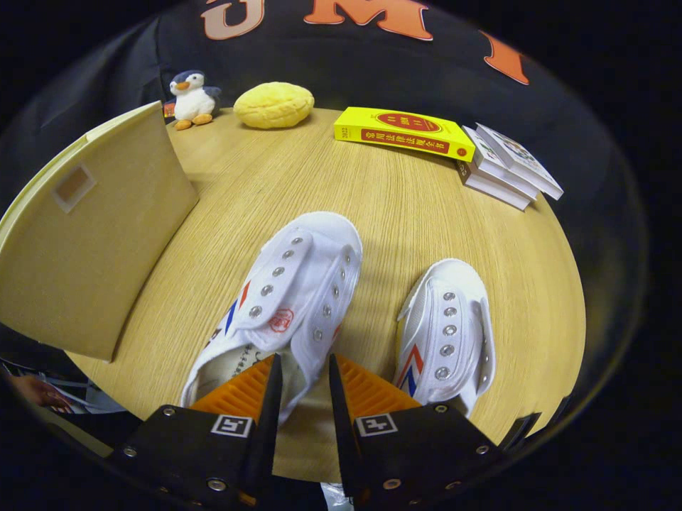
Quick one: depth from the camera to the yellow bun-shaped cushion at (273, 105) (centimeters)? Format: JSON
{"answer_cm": 34.6}
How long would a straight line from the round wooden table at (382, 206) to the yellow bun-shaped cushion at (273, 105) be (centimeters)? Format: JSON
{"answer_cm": 31.6}
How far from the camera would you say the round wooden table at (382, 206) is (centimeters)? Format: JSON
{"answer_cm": 29.2}
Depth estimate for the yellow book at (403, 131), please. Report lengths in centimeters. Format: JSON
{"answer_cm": 34.1}
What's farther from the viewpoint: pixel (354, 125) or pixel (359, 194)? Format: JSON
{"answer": "pixel (354, 125)"}
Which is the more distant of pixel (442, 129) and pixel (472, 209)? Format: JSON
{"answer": "pixel (442, 129)"}
